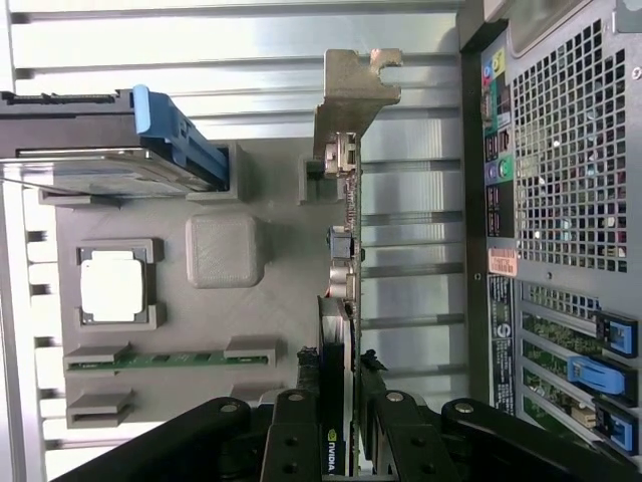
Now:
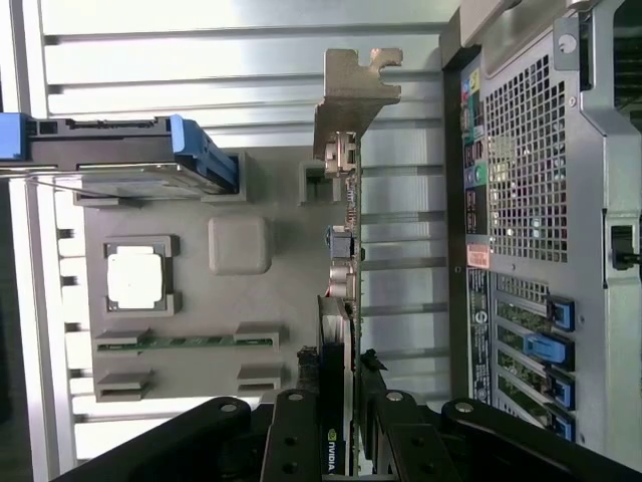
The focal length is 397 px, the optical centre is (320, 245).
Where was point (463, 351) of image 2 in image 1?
[484, 369]
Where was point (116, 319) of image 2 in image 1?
[92, 333]
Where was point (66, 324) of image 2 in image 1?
[36, 339]
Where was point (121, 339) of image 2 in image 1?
[96, 357]
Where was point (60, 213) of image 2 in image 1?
[29, 213]
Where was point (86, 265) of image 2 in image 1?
[58, 272]
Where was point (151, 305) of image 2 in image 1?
[131, 318]
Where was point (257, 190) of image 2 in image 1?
[250, 187]
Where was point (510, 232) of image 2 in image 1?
[543, 235]
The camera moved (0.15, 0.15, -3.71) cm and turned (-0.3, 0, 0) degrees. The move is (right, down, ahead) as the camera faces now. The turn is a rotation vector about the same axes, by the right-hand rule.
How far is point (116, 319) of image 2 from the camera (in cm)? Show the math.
Same point in image 1: (92, 333)
Lens distortion: small
Corrected for the turn = (92, 333) rotated by (0.3, 0, 0) degrees = (92, 331)
Disparity in x = 92 - 116 = -24 px
Pixels from centre = 92 - 320 = -228 px
Depth = (focal length · move right - pixels from centre · move ahead) / disparity = (397 · 0.15 - (-228) · (-3.71)) / (-24) = (59.55 - 845.88) / (-24) = -786.33 / (-24) = 32.8 cm
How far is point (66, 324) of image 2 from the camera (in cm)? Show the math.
Same point in image 1: (36, 339)
Lens distortion: small
Corrected for the turn = (36, 339) rotated by (0.3, 0, 0) degrees = (36, 337)
Disparity in x = 36 - 66 = -30 px
Pixels from centre = 36 - 320 = -284 px
Depth = (focal length · move right - pixels from centre · move ahead) / disparity = (397 · 0.15 - (-284) · (-3.71)) / (-30) = (59.55 - 1053.64) / (-30) = -994.09 / (-30) = 33.1 cm
